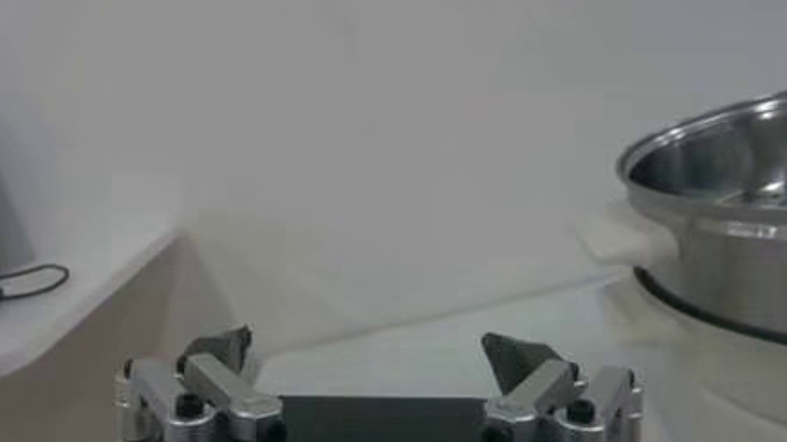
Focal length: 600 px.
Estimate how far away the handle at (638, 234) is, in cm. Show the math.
True size ≈ 6.2 cm
Endpoints: (576, 234), (672, 234)
Size in the image = 672 - 576 = 96 px
Distance = focal length × true size / size in the image = 600 × 6.2 / 96 = 38.8 cm
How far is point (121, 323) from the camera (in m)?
0.824
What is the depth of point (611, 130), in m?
0.695
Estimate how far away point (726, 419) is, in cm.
36.4
